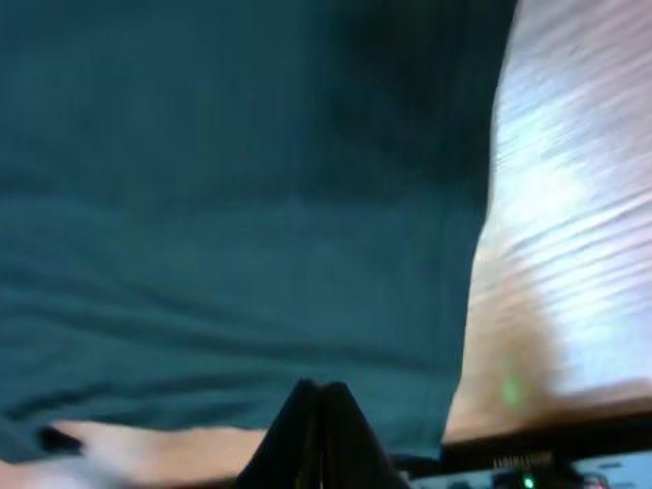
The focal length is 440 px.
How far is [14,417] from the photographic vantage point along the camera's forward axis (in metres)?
0.42

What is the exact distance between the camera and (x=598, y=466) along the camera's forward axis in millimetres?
318

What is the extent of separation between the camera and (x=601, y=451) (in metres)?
0.32

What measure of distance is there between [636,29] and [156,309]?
0.27 metres

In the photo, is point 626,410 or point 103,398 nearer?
point 626,410

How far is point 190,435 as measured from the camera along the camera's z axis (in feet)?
1.37

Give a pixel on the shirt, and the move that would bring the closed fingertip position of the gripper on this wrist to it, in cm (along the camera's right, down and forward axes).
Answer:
(189, 192), offset (-6.4, -5.9, 11.4)

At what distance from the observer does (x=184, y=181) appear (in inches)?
8.08

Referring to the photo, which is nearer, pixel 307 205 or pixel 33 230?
pixel 307 205

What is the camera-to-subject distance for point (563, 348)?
0.880 feet

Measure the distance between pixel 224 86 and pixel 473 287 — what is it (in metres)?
0.16

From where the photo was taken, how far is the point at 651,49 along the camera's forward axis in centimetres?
14.8

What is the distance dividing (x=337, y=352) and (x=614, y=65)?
8.40 inches

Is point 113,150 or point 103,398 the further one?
point 103,398

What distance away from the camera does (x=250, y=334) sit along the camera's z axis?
0.29m

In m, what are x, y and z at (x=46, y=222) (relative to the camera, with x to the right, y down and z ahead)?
(-0.151, -0.012, 0.234)

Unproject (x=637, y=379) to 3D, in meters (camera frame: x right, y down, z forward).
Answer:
(0.200, 0.087, 0.284)

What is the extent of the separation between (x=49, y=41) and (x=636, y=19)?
8.18 inches
